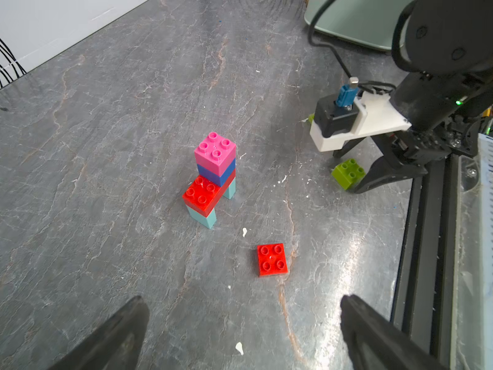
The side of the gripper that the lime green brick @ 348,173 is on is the right.
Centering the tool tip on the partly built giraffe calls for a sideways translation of 33 mm to the left.
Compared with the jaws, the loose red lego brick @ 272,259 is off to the right.
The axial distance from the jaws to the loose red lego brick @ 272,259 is 115 mm.
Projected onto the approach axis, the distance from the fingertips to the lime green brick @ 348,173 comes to 211 mm.
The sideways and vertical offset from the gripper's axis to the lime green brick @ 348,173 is 151 mm to the right and 31 mm down.
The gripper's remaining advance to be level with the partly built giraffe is 147 mm.
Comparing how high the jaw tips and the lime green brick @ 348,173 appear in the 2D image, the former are lower.
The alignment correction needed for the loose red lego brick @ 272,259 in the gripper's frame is 34 mm to the right and 90 mm down.
